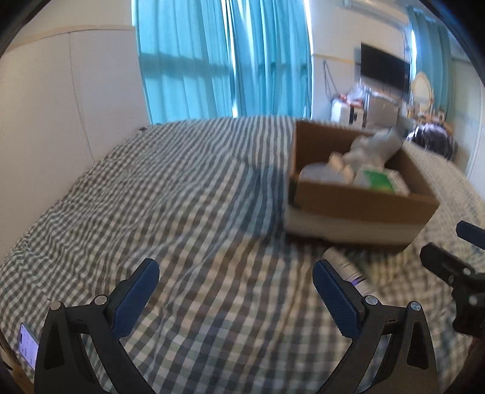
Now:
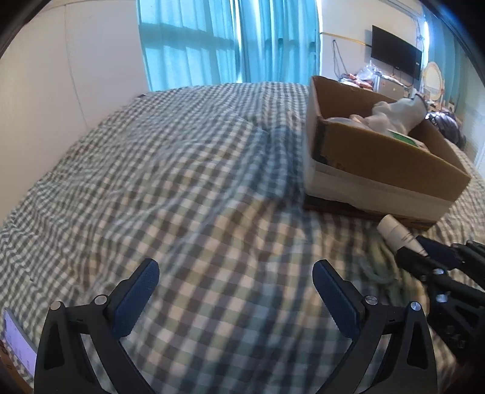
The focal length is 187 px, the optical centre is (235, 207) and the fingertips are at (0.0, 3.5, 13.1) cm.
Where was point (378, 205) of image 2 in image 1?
[350, 236]
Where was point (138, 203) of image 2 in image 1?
[151, 239]
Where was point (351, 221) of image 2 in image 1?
[326, 250]
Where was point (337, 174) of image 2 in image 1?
[311, 215]
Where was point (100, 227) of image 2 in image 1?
[116, 258]
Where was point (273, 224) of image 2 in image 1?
[259, 256]
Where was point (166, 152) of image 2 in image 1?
[171, 194]
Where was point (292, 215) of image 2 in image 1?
[275, 249]
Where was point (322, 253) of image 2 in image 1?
[298, 278]
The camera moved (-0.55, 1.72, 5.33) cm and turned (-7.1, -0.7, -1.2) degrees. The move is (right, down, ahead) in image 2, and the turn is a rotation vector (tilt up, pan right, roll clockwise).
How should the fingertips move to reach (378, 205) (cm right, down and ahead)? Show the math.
In image 1: (350, 236)
Lens distortion: too large to triangulate
Depth by eye ≈ 15.8 cm
Right of the camera ≈ 15.4 cm
Down from the camera ≈ -0.3 cm
From the fingertips = (right, down, depth) − fingertips = (15.4, -0.3, 15.8) − (0.0, 3.5, 13.1) = (15.4, -3.8, 2.7) cm
If I closed now, would that point be between the fingertips? no
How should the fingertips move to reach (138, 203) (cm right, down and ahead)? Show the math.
In image 1: (151, 239)
Lens distortion: too large to triangulate
Depth by eye ≈ 20.5 cm
Right of the camera ≈ -11.7 cm
Down from the camera ≈ -0.5 cm
From the fingertips = (right, down, depth) − fingertips = (-11.7, -0.5, 20.5) − (0.0, 3.5, 13.1) = (-11.7, -4.0, 7.4) cm
If I closed now, would that point be between the fingertips? no
